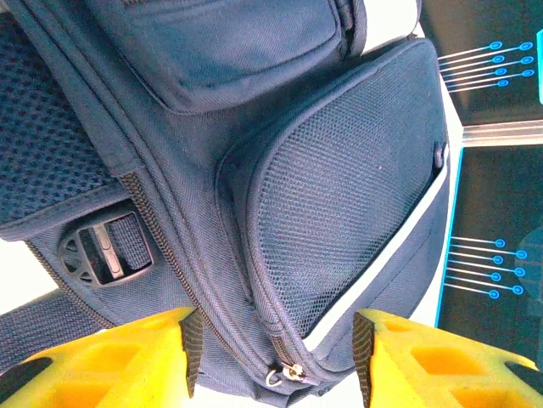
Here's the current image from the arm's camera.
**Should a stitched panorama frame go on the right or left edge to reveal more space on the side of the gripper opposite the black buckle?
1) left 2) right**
2

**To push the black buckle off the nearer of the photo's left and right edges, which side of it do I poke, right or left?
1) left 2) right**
2

